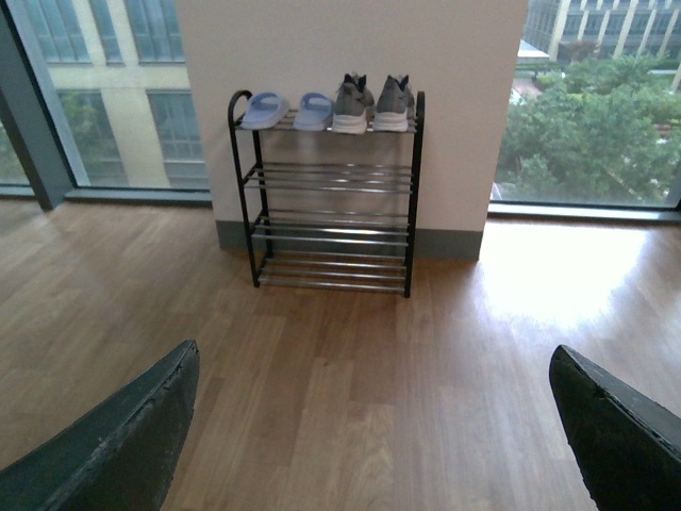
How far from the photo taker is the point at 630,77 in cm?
143.5

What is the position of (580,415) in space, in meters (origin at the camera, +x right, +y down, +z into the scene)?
(0.050, 0.032, 0.087)

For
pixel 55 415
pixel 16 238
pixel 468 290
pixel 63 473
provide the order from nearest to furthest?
pixel 63 473
pixel 55 415
pixel 468 290
pixel 16 238

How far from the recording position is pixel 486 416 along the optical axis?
0.966 m

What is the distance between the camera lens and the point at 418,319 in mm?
1238

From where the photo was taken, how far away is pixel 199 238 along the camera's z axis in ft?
5.433

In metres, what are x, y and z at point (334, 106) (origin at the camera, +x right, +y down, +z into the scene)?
(-0.016, -0.399, 1.098)

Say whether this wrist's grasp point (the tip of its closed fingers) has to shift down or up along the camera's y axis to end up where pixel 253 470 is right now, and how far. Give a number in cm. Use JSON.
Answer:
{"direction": "down", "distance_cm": 41.6}

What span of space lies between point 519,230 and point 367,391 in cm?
98.3

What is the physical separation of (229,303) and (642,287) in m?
1.304

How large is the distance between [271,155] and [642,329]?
47.25 inches

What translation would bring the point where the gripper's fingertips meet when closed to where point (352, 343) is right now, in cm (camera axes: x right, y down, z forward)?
(2.5, 20.5, 106.7)

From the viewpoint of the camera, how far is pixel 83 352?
1.170 meters

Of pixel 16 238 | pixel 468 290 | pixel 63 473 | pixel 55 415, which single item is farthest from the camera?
pixel 16 238

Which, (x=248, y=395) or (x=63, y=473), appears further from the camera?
(x=248, y=395)

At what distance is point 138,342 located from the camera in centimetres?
119.7

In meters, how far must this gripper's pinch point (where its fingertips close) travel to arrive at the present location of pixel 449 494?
0.870

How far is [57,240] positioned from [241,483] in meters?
1.355

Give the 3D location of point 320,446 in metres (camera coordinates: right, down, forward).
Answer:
(-0.044, 0.404, 0.918)

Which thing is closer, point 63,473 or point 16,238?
point 63,473

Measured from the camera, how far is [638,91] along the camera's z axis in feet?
4.766

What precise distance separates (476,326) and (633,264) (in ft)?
2.226

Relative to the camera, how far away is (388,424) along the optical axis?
3.143 ft

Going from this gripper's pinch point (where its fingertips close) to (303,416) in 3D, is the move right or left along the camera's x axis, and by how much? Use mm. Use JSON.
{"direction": "left", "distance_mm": 94}

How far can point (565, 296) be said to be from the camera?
130.6 centimetres

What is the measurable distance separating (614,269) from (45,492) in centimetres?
166.6
